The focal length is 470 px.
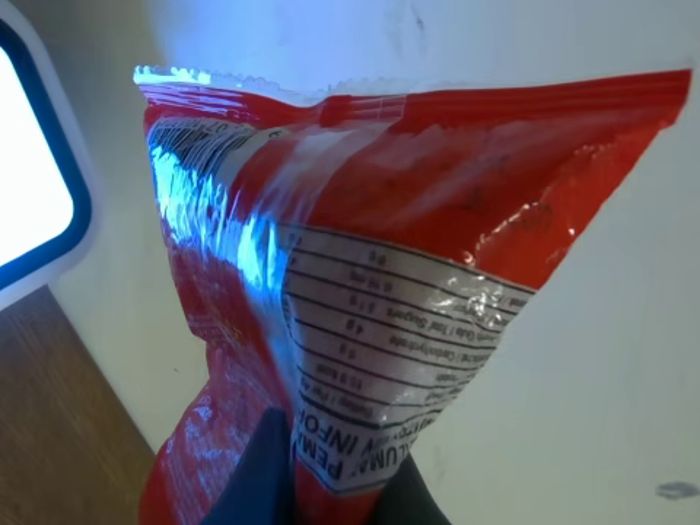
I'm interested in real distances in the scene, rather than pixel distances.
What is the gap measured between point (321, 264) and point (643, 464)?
296 millimetres

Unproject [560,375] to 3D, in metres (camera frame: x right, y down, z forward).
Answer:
(0.108, 0.058, 0.250)

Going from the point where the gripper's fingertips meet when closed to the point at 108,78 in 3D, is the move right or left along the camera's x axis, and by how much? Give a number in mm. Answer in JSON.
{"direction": "left", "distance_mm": 92}

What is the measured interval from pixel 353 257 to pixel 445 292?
0.043 feet

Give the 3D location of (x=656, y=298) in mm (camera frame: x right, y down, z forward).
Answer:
(134, 16, 214)

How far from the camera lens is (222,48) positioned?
174 mm

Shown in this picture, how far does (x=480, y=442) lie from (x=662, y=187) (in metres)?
0.178

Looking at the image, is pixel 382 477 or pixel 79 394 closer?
pixel 382 477

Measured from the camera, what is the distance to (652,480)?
0.286 metres

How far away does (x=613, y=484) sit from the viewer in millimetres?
295

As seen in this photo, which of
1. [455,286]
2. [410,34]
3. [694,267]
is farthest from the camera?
[694,267]

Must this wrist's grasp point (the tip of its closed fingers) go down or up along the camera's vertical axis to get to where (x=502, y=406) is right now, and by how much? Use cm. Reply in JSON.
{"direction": "down", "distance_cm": 4.6}

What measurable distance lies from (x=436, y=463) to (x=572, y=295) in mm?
153

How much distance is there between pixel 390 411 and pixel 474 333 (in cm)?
1.6

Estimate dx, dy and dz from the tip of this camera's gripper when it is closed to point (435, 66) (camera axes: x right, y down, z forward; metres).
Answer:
(0.035, -0.104, 0.074)

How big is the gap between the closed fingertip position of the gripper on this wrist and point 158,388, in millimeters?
253

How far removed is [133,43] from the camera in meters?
0.176

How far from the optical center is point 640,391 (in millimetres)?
247

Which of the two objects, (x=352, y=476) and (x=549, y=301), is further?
(x=549, y=301)

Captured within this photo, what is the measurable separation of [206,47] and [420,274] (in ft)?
0.500

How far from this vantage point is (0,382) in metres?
0.218

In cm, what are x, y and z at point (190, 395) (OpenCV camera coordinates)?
(-10.7, 8.9, 31.0)

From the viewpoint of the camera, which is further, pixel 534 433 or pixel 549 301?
pixel 534 433

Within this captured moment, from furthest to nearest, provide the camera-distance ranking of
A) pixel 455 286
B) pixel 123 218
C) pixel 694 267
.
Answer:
pixel 123 218, pixel 694 267, pixel 455 286

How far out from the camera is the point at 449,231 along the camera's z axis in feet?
0.208

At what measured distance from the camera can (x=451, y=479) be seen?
1.044ft

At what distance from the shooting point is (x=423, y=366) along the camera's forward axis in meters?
0.065
